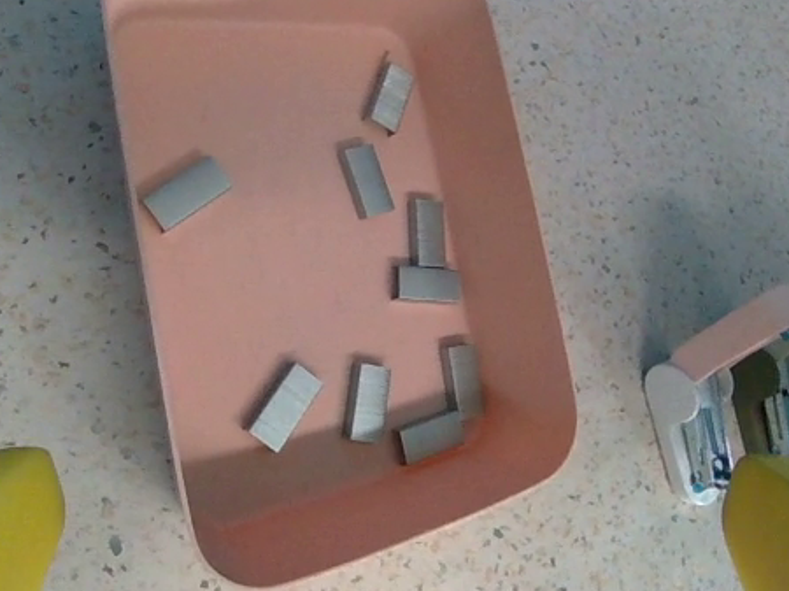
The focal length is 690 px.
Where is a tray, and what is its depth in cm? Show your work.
Pixel: (514, 170)
Endpoints: (143, 268), (532, 201)
Apparent size = √((532 - 143)² + (268 - 201)²) = 395 px
Real size ≈ 12.9 cm
Depth = focal length × real size / apparent size = 690 × 12.9 / 395 = 22.5 cm
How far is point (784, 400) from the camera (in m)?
0.32
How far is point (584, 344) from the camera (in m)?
0.29
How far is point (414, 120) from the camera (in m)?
0.27
